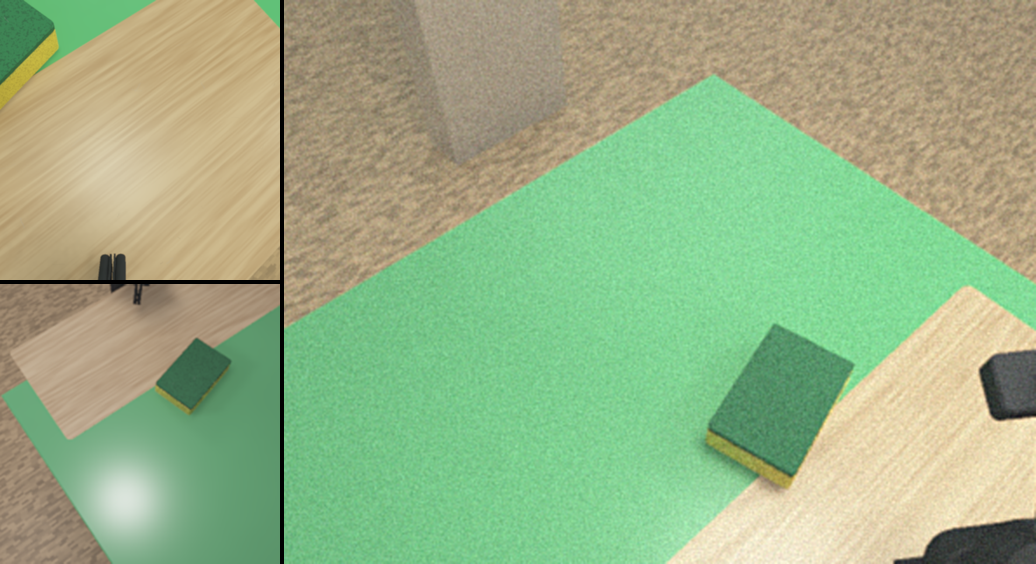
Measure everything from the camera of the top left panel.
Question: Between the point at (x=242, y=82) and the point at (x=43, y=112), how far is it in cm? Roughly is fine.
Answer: 16 cm

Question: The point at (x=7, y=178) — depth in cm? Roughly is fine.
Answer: 18 cm

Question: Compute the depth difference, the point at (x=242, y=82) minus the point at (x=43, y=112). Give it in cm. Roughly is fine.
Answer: 3 cm

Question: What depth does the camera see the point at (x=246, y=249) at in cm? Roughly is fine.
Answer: 20 cm

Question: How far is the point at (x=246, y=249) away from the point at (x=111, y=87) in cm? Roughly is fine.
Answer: 15 cm

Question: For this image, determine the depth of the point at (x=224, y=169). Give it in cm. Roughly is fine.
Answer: 21 cm

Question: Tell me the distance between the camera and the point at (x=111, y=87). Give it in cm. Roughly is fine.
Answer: 21 cm

